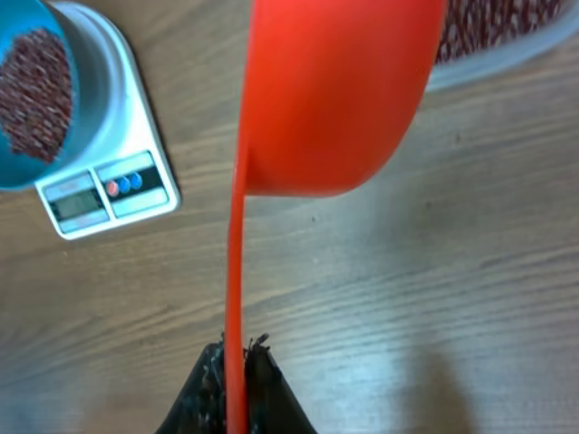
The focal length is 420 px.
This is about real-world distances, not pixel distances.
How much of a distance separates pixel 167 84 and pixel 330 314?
268mm

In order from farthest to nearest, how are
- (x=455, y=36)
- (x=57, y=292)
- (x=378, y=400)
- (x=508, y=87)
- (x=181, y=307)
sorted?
(x=57, y=292) > (x=181, y=307) > (x=378, y=400) > (x=508, y=87) > (x=455, y=36)

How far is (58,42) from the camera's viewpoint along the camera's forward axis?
1.163 ft

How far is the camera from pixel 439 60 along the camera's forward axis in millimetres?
310

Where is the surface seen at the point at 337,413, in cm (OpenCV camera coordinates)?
(4.6, 19.4, 42.2)

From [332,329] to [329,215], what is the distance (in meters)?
0.11

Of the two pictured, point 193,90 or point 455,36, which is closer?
point 455,36

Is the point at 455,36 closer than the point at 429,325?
Yes

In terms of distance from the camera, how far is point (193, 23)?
374 mm

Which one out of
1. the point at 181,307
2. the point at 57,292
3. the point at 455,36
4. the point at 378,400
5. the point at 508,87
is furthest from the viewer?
the point at 57,292

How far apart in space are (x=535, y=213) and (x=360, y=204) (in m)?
0.13

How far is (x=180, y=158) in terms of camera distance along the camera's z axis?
0.40 meters

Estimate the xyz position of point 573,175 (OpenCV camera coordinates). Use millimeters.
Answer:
(213, -31, 338)

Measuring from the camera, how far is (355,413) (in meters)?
0.42

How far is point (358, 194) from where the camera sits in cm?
37.4

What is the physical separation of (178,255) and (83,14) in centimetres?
24.2

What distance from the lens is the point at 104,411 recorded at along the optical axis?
0.49 metres

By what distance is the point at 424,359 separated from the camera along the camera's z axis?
0.39 m

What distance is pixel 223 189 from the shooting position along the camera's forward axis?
1.313 ft

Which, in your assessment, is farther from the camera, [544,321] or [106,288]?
[106,288]

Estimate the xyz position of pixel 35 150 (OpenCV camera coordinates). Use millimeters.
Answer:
(-240, -63, 372)

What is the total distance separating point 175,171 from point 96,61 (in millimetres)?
121

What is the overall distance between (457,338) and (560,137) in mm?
181
